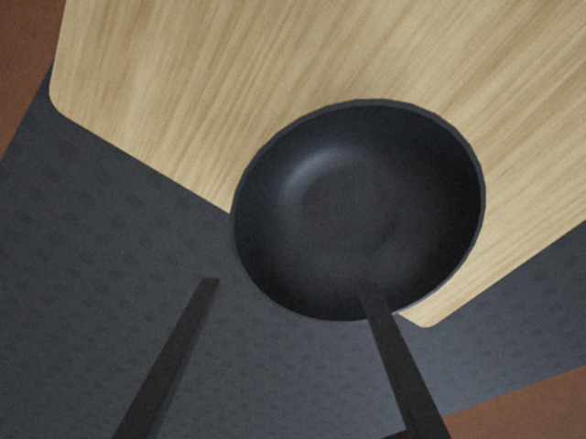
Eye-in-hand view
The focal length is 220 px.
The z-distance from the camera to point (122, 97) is 161 mm.
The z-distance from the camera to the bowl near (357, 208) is 195 mm.
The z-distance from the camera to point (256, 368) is 308 mm.
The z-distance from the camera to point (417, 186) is 171 mm.
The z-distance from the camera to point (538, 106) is 163 mm.
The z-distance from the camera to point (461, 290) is 241 mm.
